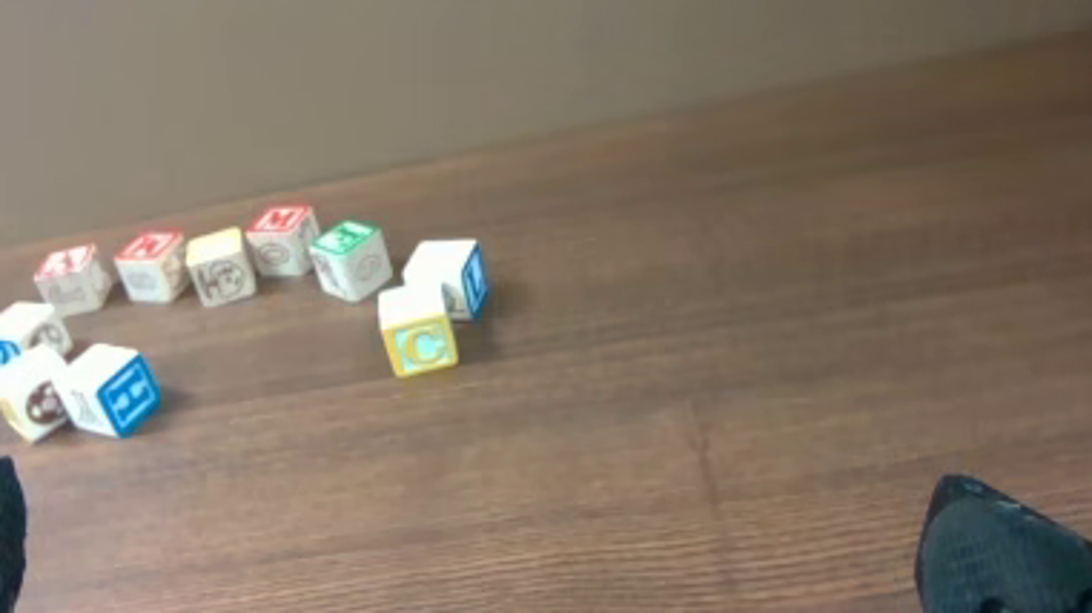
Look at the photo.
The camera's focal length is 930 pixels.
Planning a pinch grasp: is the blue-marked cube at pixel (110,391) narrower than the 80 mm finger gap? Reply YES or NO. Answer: YES
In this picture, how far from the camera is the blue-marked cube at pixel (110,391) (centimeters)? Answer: Roughly 42.5 cm from the viewpoint.
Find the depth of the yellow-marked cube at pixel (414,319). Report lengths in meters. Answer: Maybe 0.419 m.
